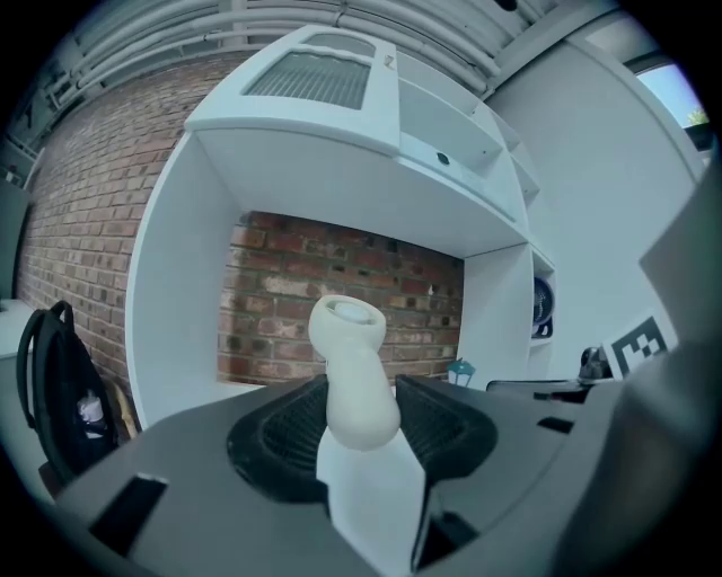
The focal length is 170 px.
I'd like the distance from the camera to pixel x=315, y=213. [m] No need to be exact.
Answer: 0.39 metres
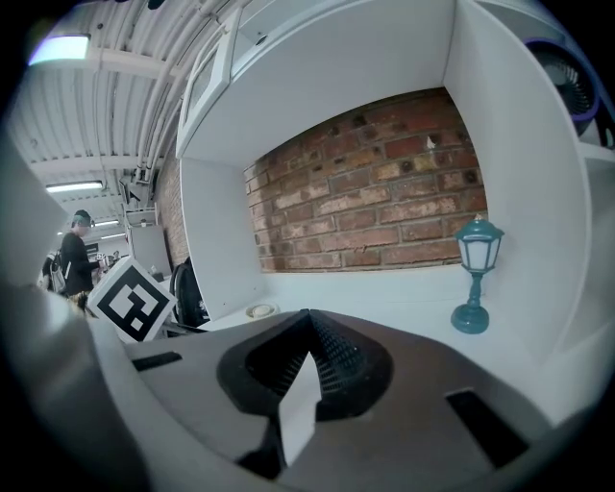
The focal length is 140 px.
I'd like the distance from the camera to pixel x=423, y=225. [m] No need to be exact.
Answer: 0.33 metres
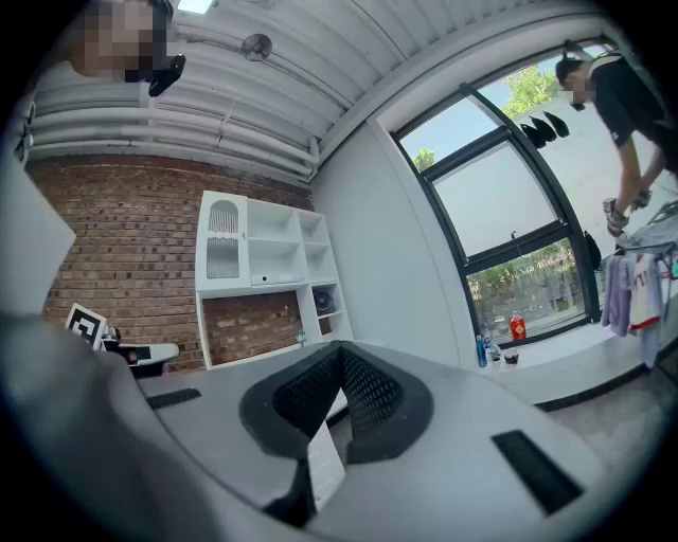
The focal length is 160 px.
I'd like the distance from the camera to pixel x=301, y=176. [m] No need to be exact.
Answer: 1.76 metres
